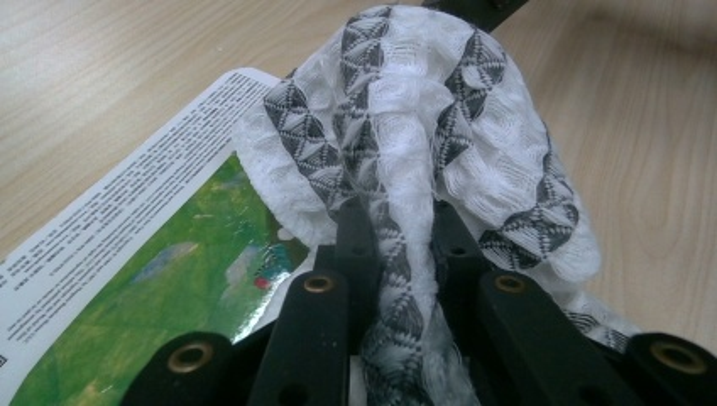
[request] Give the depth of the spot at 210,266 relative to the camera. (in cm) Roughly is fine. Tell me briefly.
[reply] The estimated depth of the spot at 210,266 from the camera is 11 centimeters.
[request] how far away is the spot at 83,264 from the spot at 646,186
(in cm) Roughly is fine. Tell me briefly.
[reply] The spot at 646,186 and the spot at 83,264 are 21 centimeters apart.
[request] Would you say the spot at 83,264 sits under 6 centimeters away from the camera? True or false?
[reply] False.
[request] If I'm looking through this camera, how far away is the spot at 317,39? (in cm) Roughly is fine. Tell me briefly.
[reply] From the lens, the spot at 317,39 is about 19 centimeters away.
